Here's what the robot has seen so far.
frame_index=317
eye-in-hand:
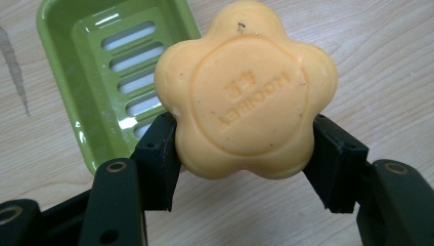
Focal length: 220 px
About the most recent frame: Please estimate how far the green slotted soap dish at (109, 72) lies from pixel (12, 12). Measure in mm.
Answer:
99
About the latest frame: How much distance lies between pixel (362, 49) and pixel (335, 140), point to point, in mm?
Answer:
139
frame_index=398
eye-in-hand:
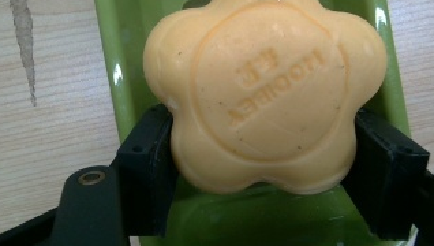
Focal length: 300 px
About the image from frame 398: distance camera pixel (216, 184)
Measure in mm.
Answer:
68
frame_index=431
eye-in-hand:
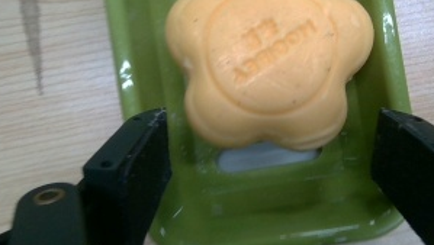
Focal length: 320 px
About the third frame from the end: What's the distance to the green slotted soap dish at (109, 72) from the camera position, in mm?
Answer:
165
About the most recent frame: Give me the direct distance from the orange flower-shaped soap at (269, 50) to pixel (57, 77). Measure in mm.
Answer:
112
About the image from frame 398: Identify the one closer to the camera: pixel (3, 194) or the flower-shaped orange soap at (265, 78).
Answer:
flower-shaped orange soap at (265, 78)
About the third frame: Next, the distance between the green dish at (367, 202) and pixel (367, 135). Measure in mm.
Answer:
23
